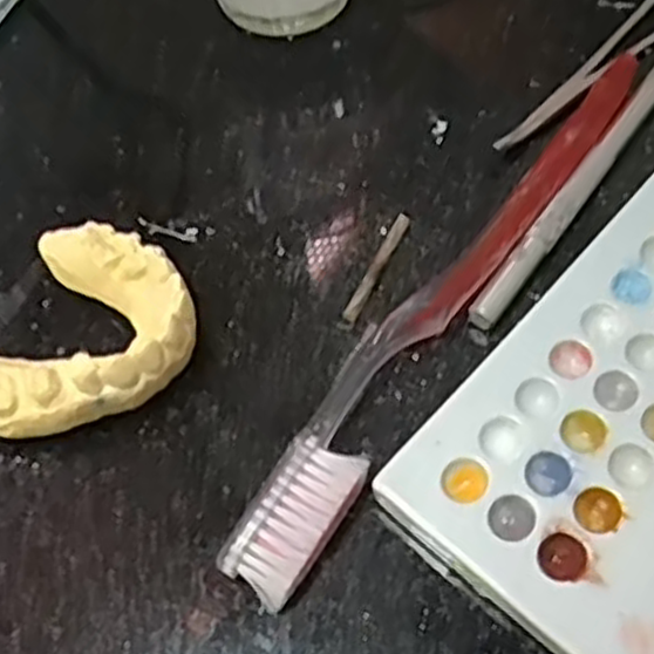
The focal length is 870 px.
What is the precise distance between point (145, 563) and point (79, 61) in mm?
172

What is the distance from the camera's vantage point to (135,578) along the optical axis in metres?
0.202

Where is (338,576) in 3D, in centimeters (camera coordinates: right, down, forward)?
(0.3, 5.7, 19.8)

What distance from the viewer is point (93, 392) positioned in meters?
0.209

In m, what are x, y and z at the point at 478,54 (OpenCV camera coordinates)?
(0.050, -0.089, 0.282)

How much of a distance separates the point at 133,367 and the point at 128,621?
5.7 cm

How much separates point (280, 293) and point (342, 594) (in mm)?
83

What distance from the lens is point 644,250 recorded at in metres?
0.222

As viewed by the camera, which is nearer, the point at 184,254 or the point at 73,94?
the point at 184,254

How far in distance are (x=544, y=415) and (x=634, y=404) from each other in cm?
2.2

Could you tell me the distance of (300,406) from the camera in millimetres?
221

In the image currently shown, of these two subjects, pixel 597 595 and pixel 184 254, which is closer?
pixel 597 595

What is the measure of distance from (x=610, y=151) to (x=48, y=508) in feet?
0.582

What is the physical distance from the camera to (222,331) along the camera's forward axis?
23.4cm

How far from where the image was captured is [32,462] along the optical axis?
0.220 m

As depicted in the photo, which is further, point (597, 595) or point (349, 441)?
point (349, 441)

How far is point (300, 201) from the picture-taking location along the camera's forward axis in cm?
25.5

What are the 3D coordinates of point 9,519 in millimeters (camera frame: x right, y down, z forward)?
(-74, 46, 213)

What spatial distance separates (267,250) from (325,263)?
0.017 meters

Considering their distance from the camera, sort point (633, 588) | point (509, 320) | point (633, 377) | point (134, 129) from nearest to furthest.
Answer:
point (633, 588), point (633, 377), point (509, 320), point (134, 129)

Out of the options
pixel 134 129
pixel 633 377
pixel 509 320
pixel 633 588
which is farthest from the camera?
pixel 134 129

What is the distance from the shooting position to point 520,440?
0.199 metres

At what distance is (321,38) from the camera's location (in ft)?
0.945
